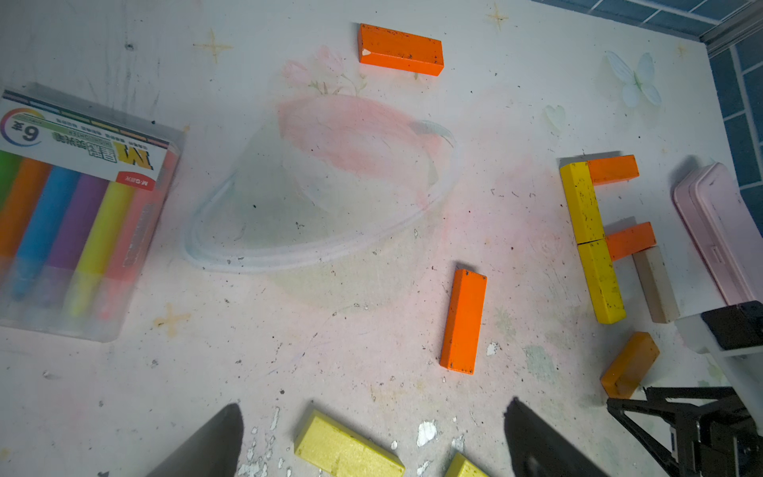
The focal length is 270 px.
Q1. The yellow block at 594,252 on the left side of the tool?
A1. nope

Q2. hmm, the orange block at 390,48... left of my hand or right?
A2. right

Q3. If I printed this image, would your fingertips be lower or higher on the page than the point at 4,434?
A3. higher

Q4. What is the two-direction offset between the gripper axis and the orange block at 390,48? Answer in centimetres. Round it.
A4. 2 centimetres right / 14 centimetres up

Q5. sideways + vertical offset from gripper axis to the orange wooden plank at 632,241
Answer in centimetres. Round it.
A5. 32 centimetres right / 5 centimetres down

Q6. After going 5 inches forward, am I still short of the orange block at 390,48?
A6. yep

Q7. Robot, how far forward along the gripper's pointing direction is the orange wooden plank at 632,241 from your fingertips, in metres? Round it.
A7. 0.23 metres

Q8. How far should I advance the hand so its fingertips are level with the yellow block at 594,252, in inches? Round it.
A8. 8 inches

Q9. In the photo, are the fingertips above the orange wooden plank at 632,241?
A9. nope

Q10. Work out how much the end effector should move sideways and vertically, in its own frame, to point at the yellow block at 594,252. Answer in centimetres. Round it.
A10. 25 centimetres right / 5 centimetres down

